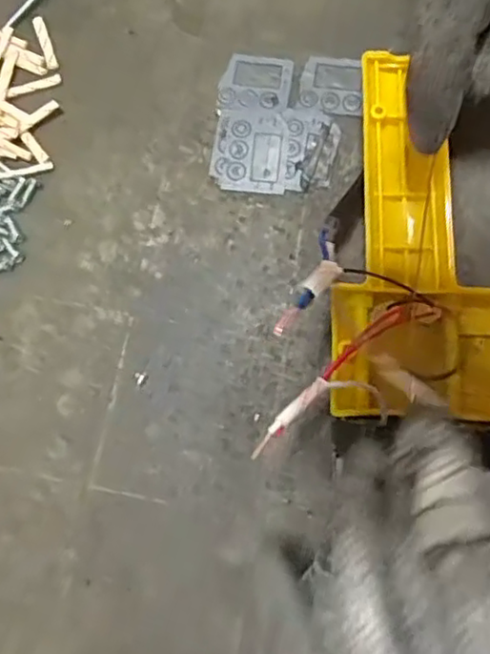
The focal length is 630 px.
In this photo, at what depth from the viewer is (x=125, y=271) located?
283 millimetres

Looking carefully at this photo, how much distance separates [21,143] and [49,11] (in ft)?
0.240

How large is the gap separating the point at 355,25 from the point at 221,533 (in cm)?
23.0

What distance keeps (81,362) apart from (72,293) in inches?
1.17

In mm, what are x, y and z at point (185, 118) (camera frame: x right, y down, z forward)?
(-29, -100, 288)

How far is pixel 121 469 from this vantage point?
0.276 metres

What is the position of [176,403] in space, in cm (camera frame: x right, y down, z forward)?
(-2.8, 2.7, 27.7)

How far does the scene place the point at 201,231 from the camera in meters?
0.283

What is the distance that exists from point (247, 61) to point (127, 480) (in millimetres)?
192

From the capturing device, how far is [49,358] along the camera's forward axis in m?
0.283

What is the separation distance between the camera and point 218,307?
0.914 feet

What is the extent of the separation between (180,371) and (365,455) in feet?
0.325

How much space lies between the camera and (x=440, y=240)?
249 mm

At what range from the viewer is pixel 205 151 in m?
0.286

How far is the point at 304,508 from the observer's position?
266 mm

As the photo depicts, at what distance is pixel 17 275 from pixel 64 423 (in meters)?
0.067

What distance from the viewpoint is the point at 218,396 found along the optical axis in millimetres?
276

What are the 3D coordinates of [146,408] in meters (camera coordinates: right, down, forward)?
(-0.040, 0.029, 0.277)
